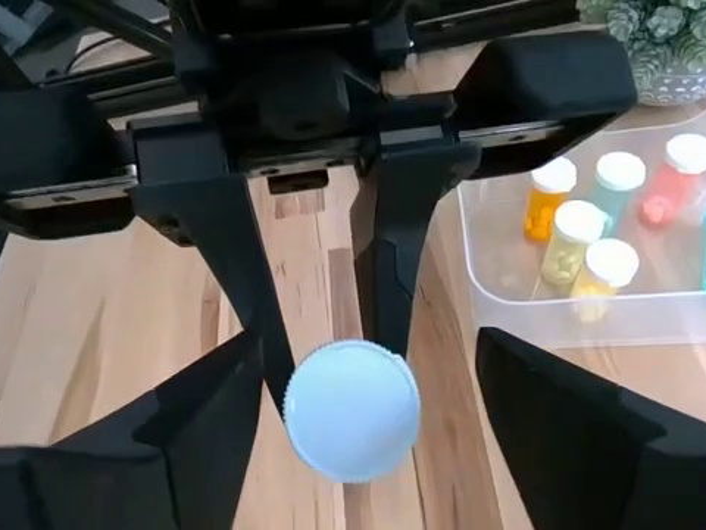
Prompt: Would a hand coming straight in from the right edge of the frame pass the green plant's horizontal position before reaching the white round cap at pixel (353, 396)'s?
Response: Yes.

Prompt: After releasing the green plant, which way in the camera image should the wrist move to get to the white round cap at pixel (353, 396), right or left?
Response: Left.

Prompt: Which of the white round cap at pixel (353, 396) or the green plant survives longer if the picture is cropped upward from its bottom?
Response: The green plant.

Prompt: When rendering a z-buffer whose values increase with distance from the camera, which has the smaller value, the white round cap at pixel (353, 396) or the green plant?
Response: The white round cap.

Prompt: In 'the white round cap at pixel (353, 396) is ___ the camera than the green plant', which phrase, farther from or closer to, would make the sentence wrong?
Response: Farther from.

